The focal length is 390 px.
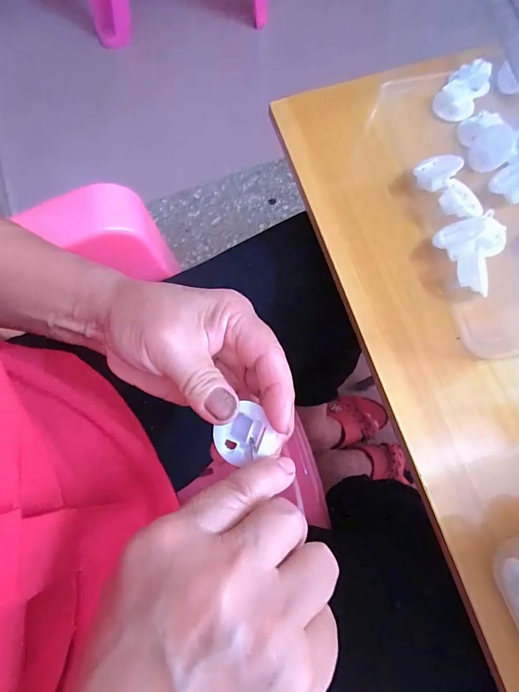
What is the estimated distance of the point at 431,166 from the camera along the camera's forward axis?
0.284 meters

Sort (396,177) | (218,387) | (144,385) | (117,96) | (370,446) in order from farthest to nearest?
(117,96) → (370,446) → (396,177) → (144,385) → (218,387)

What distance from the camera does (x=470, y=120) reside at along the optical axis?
0.985ft

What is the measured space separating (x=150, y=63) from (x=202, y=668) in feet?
4.352

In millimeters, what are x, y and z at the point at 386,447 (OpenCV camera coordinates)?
(220, 176, 668)

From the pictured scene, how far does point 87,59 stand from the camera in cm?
107.1

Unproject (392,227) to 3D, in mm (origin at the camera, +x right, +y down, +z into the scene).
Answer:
(101, -90, 290)

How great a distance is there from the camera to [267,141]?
1.388 m

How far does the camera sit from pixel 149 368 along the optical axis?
0.198 meters

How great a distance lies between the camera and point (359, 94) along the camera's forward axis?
0.326m

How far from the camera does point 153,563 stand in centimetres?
12.5

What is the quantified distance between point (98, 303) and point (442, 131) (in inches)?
11.95

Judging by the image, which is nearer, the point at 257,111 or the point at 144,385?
the point at 144,385

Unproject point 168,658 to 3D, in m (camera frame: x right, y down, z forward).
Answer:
(-0.026, 0.091, 0.113)

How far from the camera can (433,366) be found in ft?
0.842

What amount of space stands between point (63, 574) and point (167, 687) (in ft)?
0.355

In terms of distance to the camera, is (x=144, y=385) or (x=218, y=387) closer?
(x=218, y=387)

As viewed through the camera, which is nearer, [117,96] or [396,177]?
[396,177]

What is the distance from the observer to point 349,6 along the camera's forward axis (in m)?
1.056

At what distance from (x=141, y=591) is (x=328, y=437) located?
1.719 feet

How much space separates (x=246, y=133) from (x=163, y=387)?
4.434 ft

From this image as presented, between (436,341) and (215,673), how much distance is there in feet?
0.726

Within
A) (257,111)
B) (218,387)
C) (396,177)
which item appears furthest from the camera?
(257,111)
